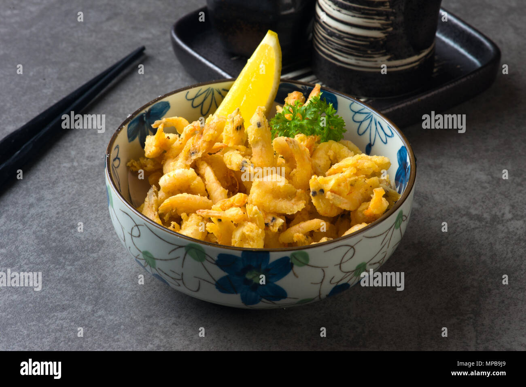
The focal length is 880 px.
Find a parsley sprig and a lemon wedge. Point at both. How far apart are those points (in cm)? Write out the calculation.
Parsley sprig: at (309, 121), depth ≈ 39.2 cm
Lemon wedge: at (256, 80), depth ≈ 41.0 cm
Offset in the image plane ≈ 3.1 cm
Depth offset = 41.0 - 39.2 = 1.8 cm
Straight-line distance = √(offset in the image plane² + depth offset²) = √(3.1² + 1.8²) = 3.6 cm
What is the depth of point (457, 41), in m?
0.548
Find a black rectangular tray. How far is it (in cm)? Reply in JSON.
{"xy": [441, 91], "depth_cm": 48.9}
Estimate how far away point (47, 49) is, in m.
0.571
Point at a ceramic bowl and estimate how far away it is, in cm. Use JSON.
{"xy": [239, 262], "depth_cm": 33.3}
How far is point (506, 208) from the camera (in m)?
0.439
